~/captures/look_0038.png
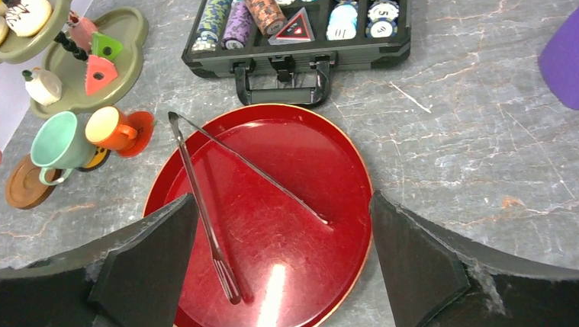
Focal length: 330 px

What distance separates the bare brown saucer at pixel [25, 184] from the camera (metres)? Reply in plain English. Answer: The depth is 0.561 m.
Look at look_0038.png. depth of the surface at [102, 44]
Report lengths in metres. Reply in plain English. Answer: 0.617 m.
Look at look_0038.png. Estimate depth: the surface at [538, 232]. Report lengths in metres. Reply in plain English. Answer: About 0.323 m from the camera.
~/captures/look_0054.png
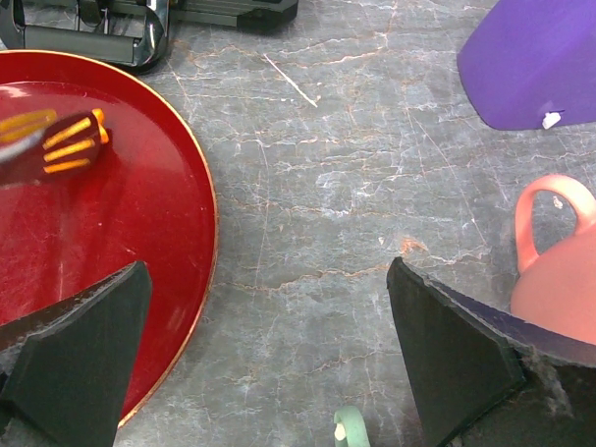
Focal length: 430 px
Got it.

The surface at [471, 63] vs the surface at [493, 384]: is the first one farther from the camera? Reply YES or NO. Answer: YES.
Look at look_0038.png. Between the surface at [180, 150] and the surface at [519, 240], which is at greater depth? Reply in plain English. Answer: It's the surface at [180, 150].
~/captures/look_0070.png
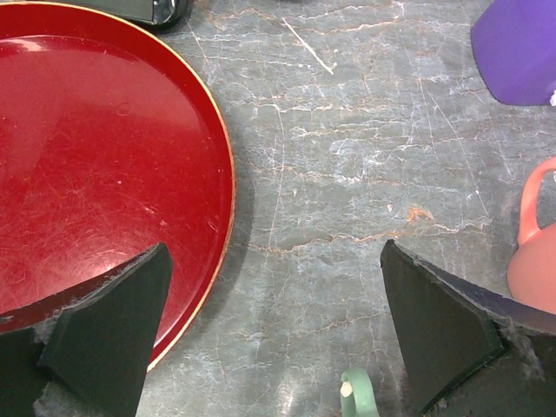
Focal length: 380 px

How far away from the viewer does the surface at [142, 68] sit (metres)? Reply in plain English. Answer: Looks like 0.298 m.
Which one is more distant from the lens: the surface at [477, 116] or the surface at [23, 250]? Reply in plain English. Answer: The surface at [477, 116] is more distant.
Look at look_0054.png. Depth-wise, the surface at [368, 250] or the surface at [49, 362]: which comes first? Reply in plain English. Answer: The surface at [49, 362] is closest.
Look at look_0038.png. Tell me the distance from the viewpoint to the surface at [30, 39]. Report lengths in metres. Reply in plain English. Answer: 0.493 m.
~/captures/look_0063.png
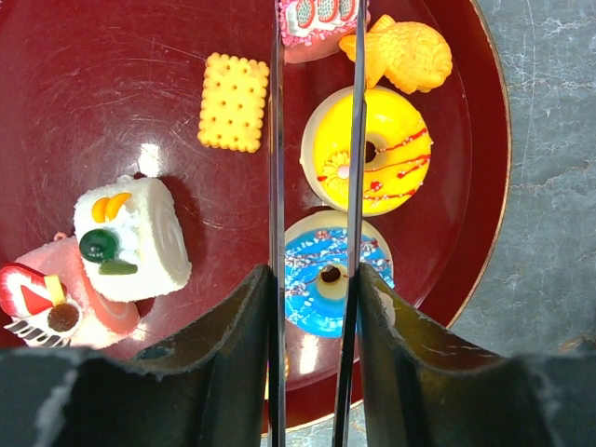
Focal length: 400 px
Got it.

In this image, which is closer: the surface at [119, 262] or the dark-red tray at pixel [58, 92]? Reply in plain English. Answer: Going with the surface at [119, 262].
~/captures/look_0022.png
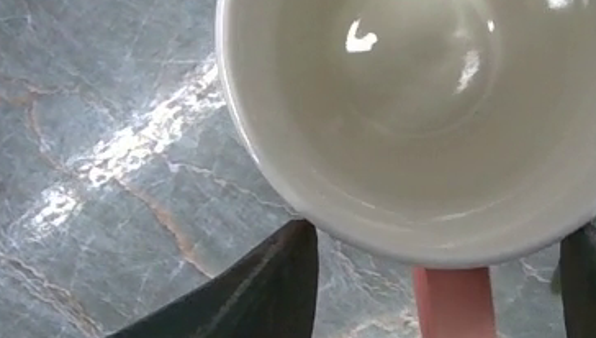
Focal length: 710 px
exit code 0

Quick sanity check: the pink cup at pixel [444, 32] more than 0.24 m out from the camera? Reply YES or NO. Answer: NO.
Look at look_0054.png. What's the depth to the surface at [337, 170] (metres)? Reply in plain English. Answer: Close to 0.327 m.
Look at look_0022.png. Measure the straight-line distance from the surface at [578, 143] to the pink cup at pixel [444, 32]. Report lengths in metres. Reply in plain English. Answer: Around 0.041 m.
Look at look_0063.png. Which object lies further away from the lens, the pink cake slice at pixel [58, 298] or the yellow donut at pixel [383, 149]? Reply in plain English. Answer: The yellow donut is the farther one.
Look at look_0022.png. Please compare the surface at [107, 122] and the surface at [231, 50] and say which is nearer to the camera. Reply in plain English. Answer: The surface at [231, 50].
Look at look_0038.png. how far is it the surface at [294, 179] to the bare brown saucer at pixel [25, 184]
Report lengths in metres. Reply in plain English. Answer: Looks like 0.484 m.
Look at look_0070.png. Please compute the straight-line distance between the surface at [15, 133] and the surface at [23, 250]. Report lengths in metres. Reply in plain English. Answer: 0.091 m or so.
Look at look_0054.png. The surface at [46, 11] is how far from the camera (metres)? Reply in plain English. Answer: Depth: 0.356 m.
